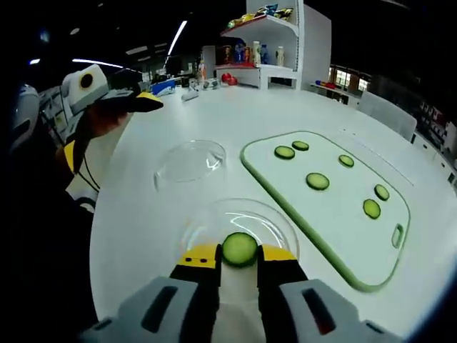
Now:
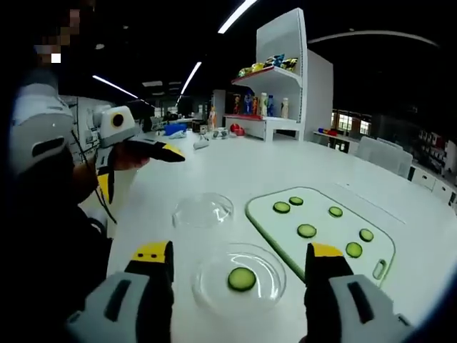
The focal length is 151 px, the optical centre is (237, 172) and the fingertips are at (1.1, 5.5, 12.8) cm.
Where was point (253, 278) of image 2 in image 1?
[255, 247]
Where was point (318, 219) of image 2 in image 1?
[328, 168]
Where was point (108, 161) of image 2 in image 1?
[78, 127]
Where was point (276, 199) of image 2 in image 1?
[277, 143]
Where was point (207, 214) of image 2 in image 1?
[195, 164]
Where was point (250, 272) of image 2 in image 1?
[250, 239]
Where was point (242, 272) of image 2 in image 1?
[240, 240]
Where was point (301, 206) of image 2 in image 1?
[307, 151]
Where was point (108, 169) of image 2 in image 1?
[81, 138]
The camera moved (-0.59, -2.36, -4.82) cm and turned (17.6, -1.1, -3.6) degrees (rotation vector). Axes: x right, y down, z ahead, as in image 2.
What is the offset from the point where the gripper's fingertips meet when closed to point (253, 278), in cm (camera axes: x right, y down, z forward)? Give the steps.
Same point in image 1: (255, 247)
Lens distortion: too large to triangulate
Estimated depth ≈ 14.3 cm
Right of the camera ≈ 1.9 cm
Down from the camera ≈ 12.3 cm
Offset = (right, down, depth) − fingertips = (1.9, 12.3, 14.3) − (1.1, 5.5, 12.8) = (0.8, 6.8, 1.5) cm
Would the fingertips close on that exact spot? no
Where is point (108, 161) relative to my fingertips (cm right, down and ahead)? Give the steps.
Same point in image 1: (78, 127)
Lens distortion: too large to triangulate
Estimated depth ≈ 17.9 cm
Right of the camera ≈ -21.0 cm
Down from the camera ≈ -1.7 cm
Offset = (right, down, depth) − fingertips = (-21.0, -1.7, 17.9) − (1.1, 5.5, 12.8) = (-22.1, -7.2, 5.1) cm
Would the fingertips close on that exact spot? no
